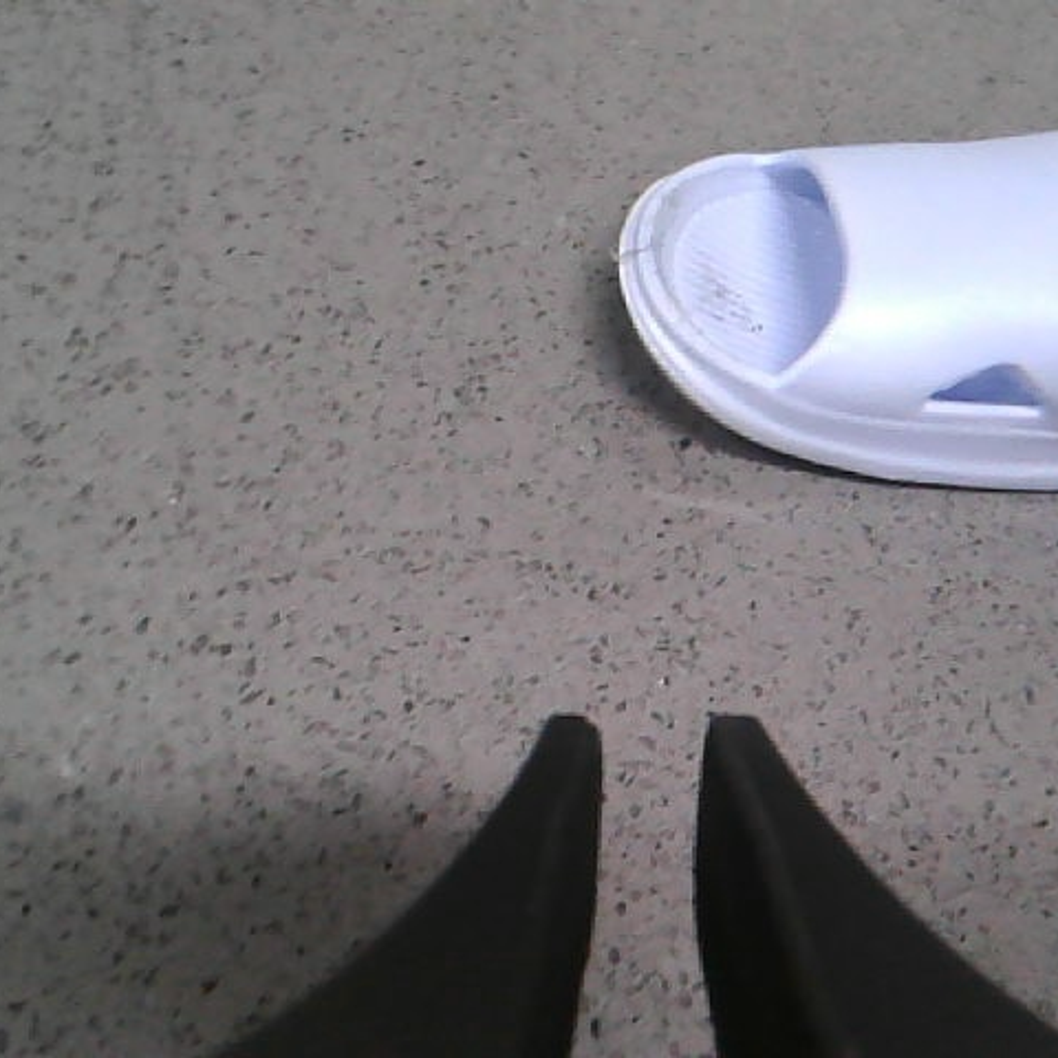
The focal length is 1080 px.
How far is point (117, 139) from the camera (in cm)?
26.8
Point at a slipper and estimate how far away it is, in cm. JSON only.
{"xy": [944, 314], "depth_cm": 25.2}
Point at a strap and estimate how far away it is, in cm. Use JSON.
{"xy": [992, 252], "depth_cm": 25.9}
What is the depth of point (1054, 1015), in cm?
21.8
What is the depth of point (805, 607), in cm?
25.3
